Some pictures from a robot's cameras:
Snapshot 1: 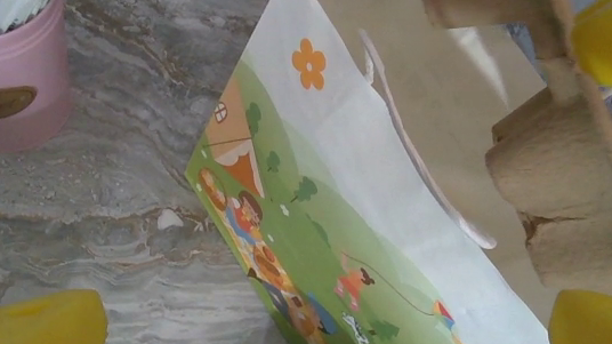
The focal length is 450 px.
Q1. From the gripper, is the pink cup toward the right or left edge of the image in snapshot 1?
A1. left

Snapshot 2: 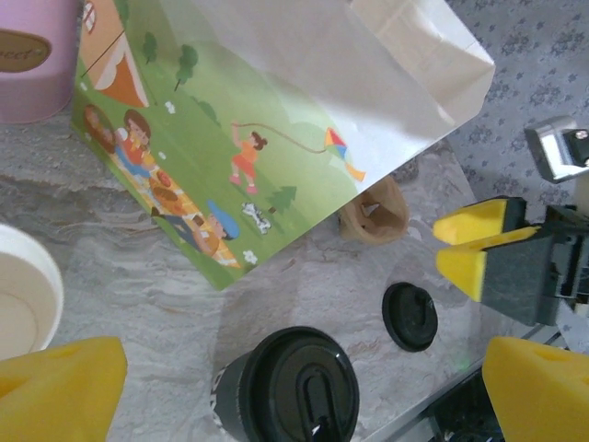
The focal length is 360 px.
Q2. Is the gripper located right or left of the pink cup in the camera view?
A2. right

